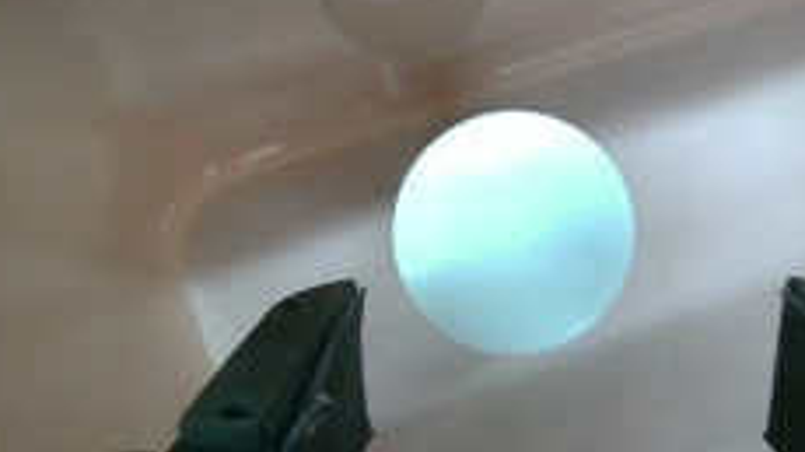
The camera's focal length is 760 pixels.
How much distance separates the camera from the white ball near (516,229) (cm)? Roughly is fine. 12 centimetres from the camera.
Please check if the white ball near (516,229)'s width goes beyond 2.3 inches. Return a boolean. False
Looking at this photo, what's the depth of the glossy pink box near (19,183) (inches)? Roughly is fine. 6 inches or so.
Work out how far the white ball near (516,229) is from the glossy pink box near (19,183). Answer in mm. About 116 millimetres, straight-line.
